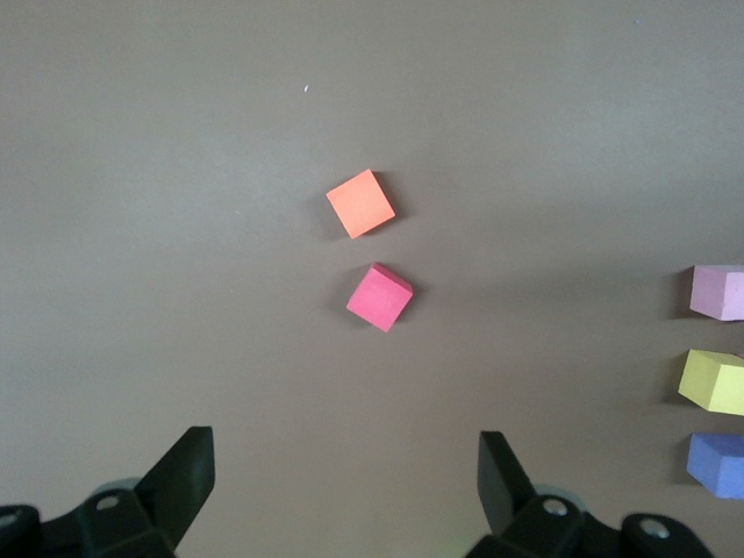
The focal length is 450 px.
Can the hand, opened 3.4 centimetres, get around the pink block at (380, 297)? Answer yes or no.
no
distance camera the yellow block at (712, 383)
56.2 centimetres
